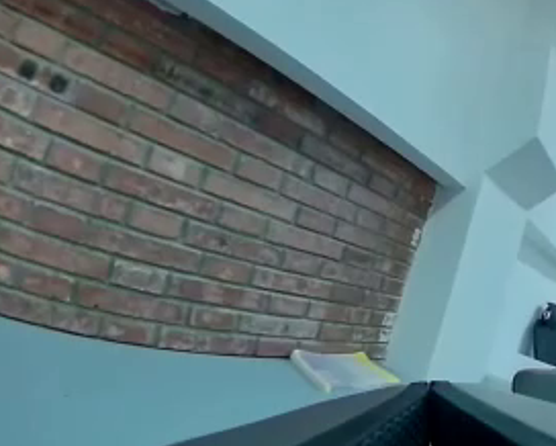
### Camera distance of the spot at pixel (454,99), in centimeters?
80.3

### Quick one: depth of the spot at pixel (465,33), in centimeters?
79.0

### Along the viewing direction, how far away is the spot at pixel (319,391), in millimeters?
678

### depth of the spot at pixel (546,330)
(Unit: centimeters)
145.7

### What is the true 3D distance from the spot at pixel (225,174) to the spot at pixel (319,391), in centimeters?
53.5

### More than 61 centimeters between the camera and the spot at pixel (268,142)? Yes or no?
yes

